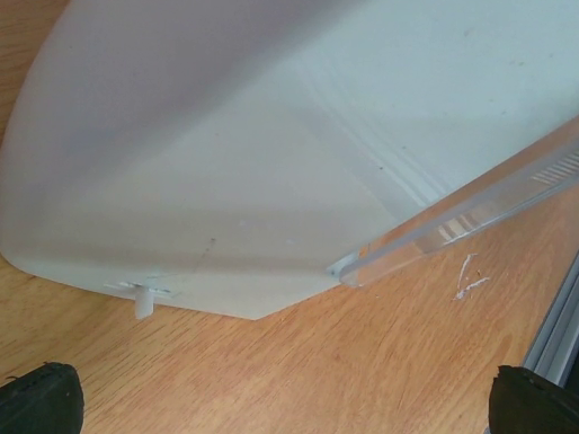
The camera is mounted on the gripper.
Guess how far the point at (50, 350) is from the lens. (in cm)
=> 14.1 centimeters
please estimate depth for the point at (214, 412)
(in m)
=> 0.168 meters
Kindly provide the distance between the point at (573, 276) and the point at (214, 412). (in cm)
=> 36.6 centimeters
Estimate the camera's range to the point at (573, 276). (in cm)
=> 39.6 centimeters
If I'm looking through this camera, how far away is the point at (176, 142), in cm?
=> 7.6 centimeters
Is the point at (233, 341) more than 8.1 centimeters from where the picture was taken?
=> Yes
